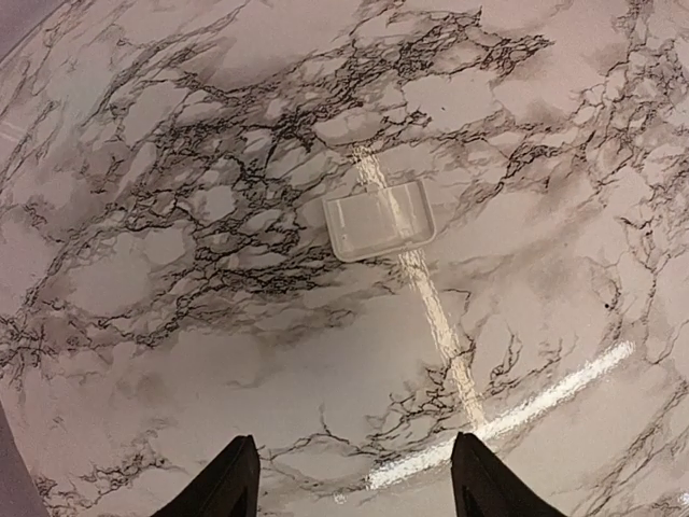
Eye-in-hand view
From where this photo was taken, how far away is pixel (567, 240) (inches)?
about 7.4 in

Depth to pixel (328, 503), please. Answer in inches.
about 7.3 in

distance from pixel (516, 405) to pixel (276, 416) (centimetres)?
about 13.8 cm

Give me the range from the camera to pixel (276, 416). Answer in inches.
about 7.6 in

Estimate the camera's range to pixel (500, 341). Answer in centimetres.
about 18.7 cm

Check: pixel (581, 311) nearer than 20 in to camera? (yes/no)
yes

